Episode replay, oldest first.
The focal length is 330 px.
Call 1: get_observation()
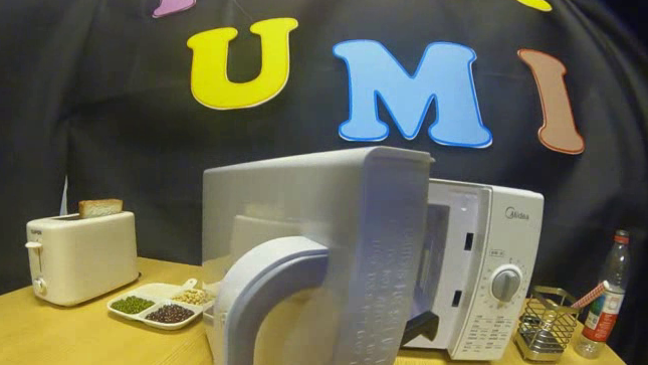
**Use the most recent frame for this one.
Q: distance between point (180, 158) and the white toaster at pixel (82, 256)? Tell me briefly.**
Around 16.3in.

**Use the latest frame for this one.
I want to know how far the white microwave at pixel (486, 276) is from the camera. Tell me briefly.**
Roughly 13.0in from the viewpoint.

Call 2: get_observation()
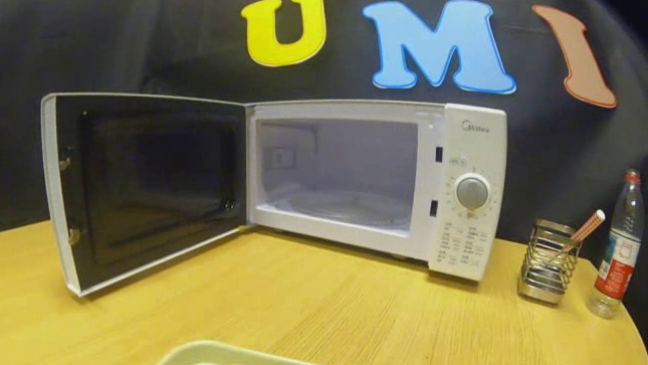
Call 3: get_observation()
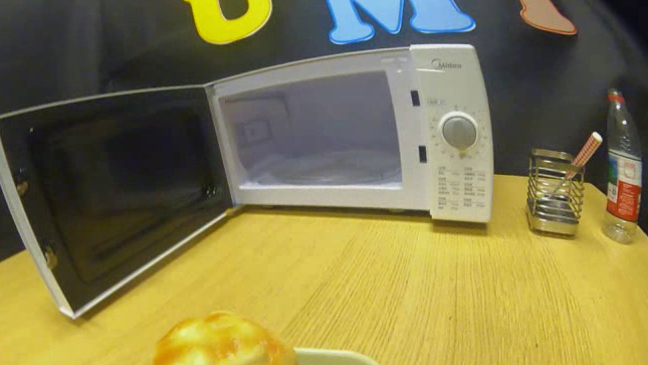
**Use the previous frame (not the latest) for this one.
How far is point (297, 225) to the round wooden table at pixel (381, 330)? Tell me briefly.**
approx 10.9in

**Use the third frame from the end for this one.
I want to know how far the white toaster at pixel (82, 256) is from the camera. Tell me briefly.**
Around 16.5in.

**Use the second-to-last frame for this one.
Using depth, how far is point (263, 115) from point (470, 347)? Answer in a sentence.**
It comes to 17.5in.

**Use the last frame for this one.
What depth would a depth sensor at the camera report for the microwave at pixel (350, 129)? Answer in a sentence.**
Its depth is about 19.2in.

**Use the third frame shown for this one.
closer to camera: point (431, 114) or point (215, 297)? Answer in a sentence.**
Point (215, 297) is the nearer one.

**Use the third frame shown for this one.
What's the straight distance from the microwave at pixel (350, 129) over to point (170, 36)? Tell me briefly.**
30.0in or so.

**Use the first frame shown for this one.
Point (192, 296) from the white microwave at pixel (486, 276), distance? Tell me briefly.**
Close to 17.4in.

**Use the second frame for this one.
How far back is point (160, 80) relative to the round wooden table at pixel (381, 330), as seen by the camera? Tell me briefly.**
Roughly 31.9in.

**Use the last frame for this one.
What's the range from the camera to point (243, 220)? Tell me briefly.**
Roughly 19.9in from the viewpoint.

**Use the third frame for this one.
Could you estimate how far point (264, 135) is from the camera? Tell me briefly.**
Roughly 20.8in from the viewpoint.

